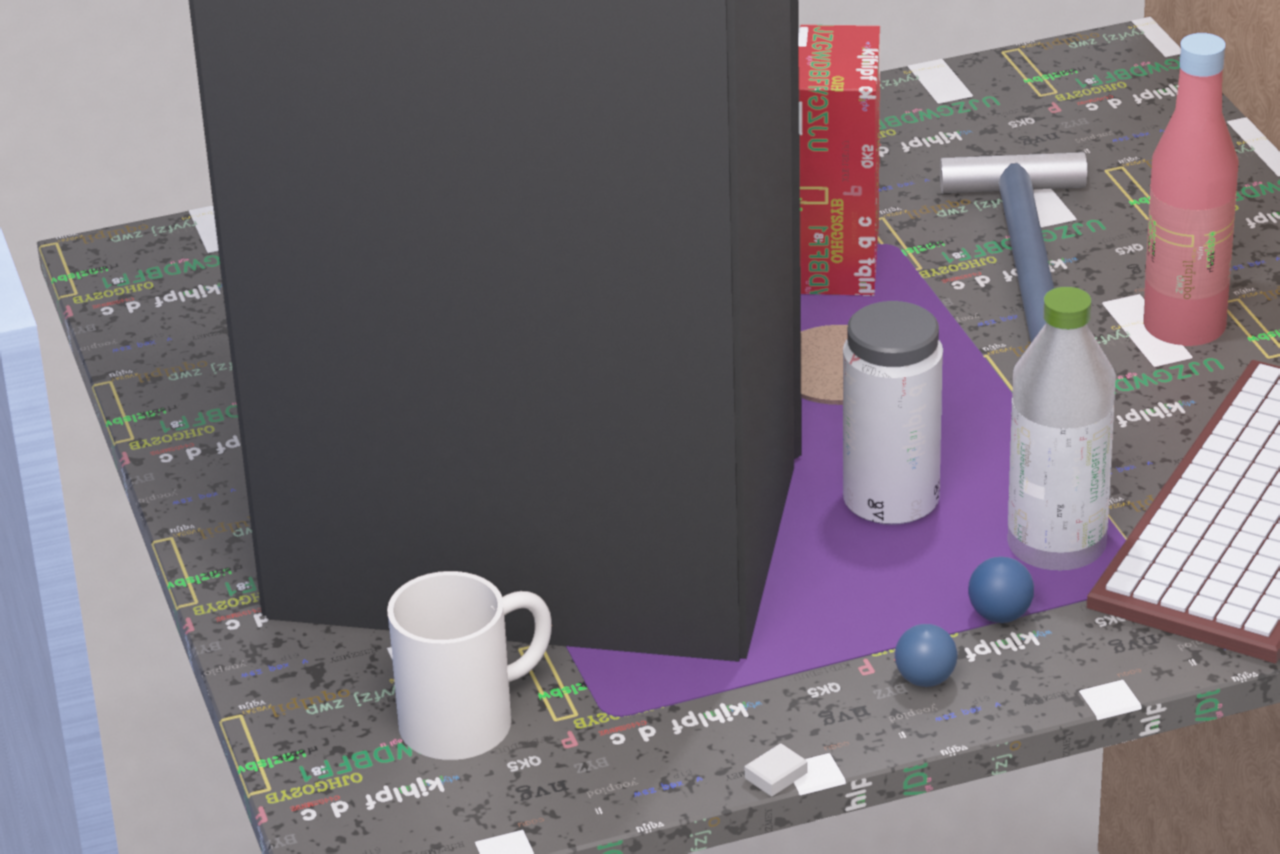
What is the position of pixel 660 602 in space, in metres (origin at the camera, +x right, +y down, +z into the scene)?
(0.013, 0.112, 2.290)

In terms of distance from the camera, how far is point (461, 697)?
2.212 meters

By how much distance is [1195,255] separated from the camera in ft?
8.332

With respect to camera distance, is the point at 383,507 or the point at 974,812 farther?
the point at 974,812

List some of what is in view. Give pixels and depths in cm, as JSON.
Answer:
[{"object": "box", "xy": [839, 158], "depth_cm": 258.2}]

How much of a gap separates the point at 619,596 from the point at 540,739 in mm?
108

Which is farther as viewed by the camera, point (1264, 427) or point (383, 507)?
point (1264, 427)

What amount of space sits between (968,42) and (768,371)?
2.612m

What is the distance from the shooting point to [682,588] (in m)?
2.280

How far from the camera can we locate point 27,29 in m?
4.958

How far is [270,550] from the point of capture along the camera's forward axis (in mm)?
2323

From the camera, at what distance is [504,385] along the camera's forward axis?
2213 mm

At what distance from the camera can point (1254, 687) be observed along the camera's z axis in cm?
228.5

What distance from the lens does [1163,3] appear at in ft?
9.671

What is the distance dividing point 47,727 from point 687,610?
0.430 metres

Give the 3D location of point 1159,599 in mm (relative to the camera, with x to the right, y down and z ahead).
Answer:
(336, 112, 2324)

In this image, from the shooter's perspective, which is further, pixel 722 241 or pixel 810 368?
pixel 810 368

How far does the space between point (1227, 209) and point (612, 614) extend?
0.558 m
